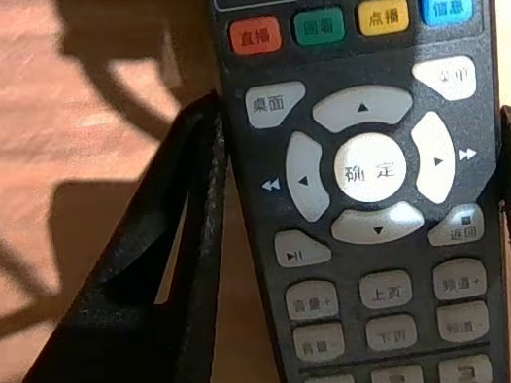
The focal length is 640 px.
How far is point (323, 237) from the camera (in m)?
0.127
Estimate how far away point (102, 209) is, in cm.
14.8
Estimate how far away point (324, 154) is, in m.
0.122
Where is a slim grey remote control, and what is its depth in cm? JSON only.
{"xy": [372, 27], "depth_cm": 11.5}
